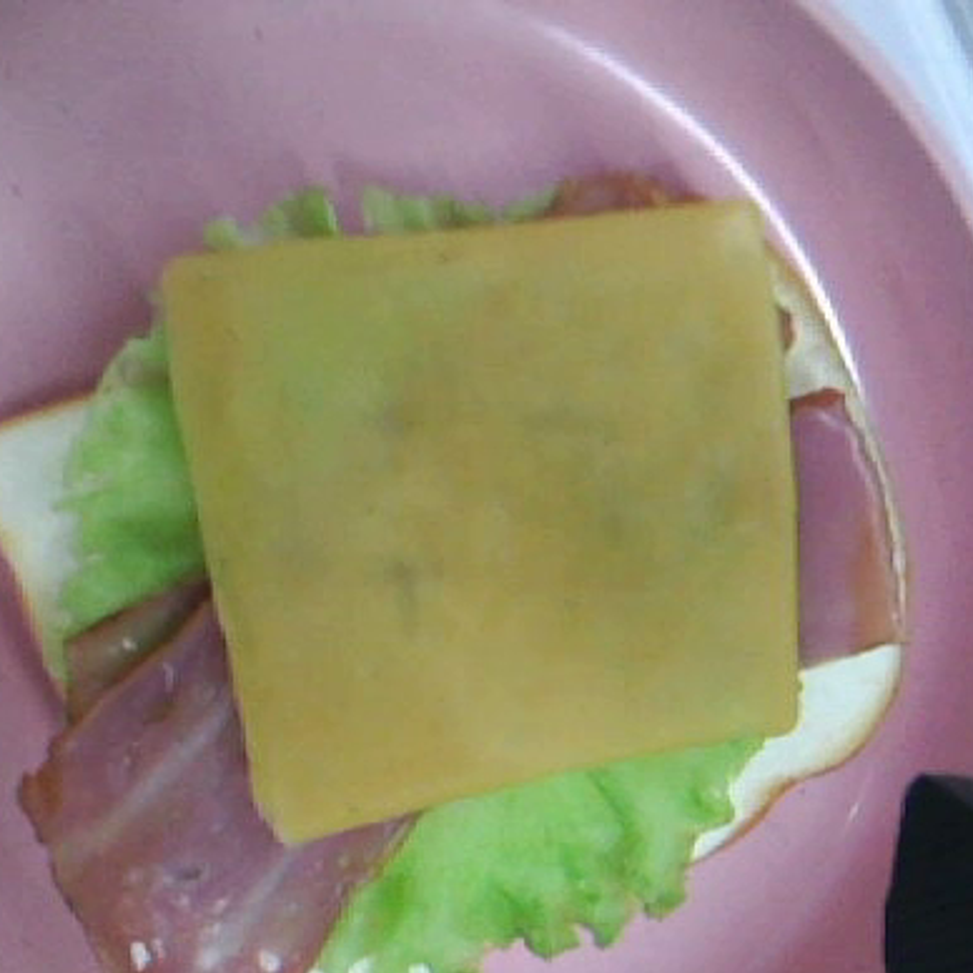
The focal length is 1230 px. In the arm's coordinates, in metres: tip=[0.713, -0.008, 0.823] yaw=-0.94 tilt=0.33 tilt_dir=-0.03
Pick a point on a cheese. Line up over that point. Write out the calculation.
Cheese: at (480, 505)
Spot straight below the gripper: (315, 741)
Offset right in the picture ≈ 0.024 m
Offset up in the picture ≈ 0.032 m
Picture right, in the arm's axes = (cos(yaw), sin(yaw)) = (cos(-0.94), sin(-0.94)) = (0.590, -0.808)
Picture up, in the arm's axes = (-sin(yaw), cos(yaw)) = (0.808, 0.590)
Move = offset right * picture right + offset up * picture up = 0.024 * (0.590, -0.808) + 0.032 * (0.808, 0.590) = (0.040, -0.001) m
Goal = tip + move = (0.713, -0.008) + (0.040, -0.001) = (0.753, -0.009) m
Distance to move = sqrt(0.040^2 + (-0.001)^2) = 0.040 m
Lined up to begin with (within 0.02 m)? 0.040 >= 0.02, so no
